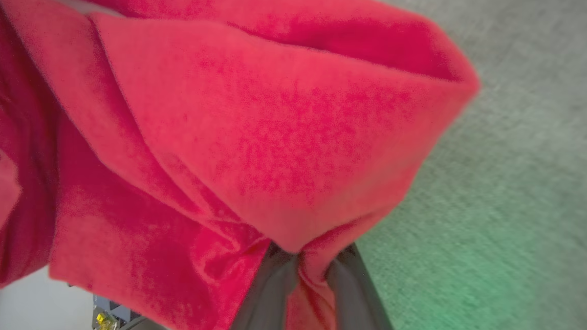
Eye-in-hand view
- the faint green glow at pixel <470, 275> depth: 84 mm
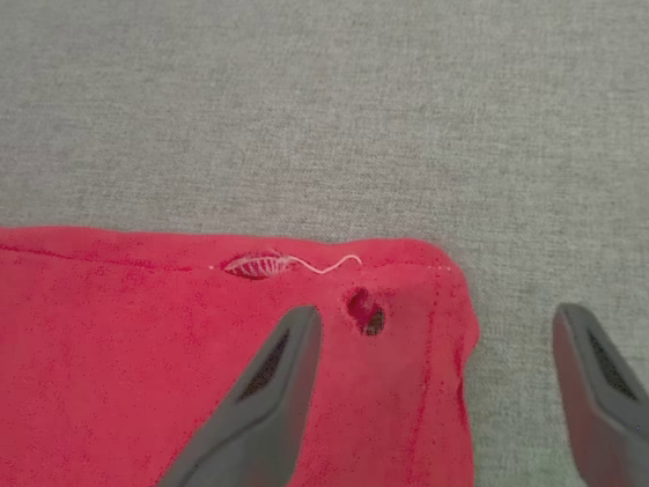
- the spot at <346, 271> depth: 171 mm
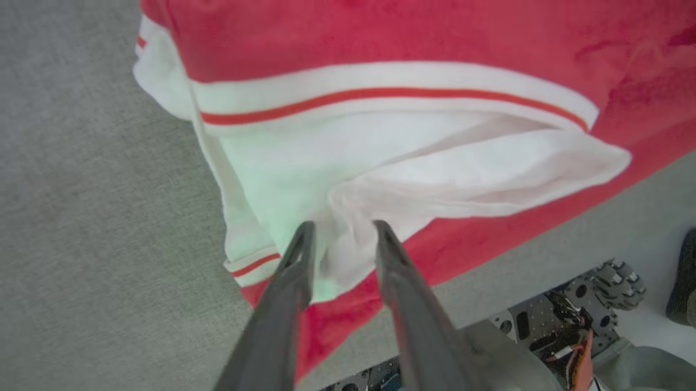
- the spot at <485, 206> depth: 122 mm
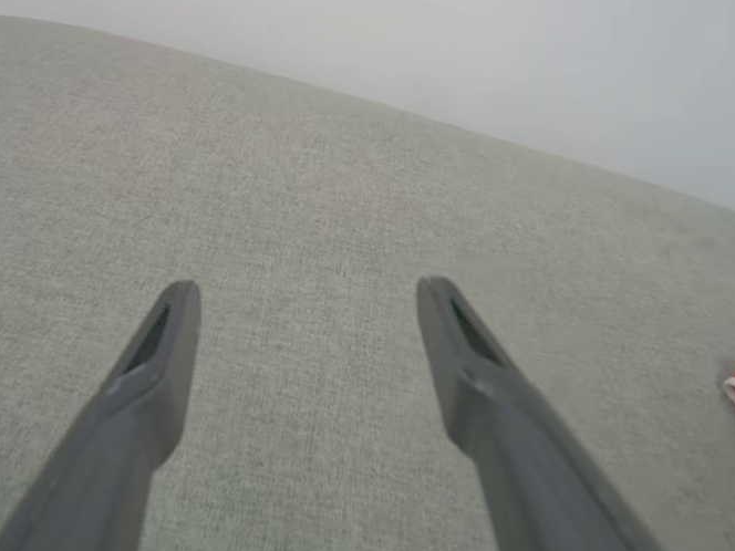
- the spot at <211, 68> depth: 400 mm
